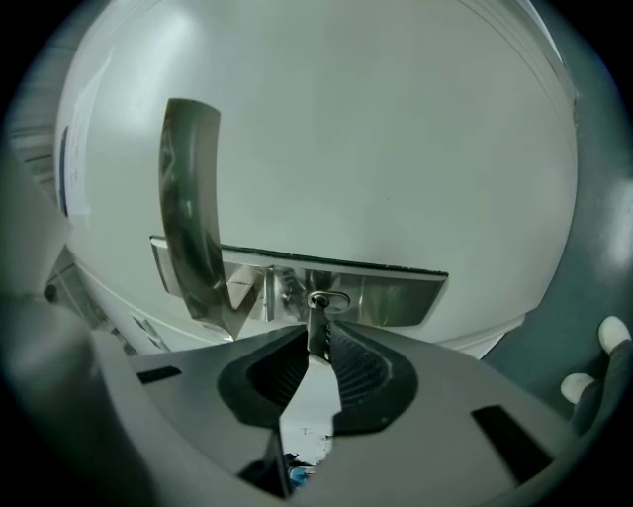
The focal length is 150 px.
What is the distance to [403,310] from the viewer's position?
152mm

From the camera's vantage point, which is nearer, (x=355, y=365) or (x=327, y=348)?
(x=355, y=365)

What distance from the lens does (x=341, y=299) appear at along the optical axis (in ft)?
0.468

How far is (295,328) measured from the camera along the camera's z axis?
99 millimetres

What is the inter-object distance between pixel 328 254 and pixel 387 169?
0.289 ft

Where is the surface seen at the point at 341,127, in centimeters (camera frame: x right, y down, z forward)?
(1.8, -9.5, 9.6)

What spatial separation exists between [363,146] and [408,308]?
0.172 meters

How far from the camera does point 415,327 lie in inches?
6.70

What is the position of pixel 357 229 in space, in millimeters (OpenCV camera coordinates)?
(34, -18, 126)

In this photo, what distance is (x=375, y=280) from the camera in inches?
5.44

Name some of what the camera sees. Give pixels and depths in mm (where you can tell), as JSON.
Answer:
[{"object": "lock", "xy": [327, 301], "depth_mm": 142}, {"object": "white door", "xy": [376, 138], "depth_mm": 98}, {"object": "handle", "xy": [191, 197]}, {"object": "key", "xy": [317, 320]}, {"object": "metal plate", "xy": [402, 296], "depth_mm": 145}]

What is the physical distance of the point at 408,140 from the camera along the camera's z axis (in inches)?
3.79

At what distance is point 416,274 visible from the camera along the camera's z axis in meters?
0.139

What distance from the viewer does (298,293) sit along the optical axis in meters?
0.141

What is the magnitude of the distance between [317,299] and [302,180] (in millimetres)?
108

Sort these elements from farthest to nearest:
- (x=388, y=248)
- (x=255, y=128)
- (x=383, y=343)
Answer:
1. (x=388, y=248)
2. (x=255, y=128)
3. (x=383, y=343)

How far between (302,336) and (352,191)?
0.116m

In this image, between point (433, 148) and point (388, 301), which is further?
point (388, 301)
